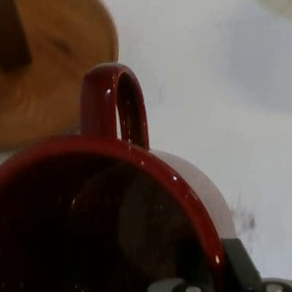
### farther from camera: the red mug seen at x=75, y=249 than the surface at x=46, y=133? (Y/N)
N

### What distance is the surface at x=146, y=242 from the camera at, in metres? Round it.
0.24 m

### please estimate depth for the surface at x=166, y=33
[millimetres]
431 mm

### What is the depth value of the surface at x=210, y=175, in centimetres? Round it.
38 cm

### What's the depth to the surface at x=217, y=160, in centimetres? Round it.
39 cm

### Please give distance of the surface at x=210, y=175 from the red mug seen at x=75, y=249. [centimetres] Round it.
15 cm

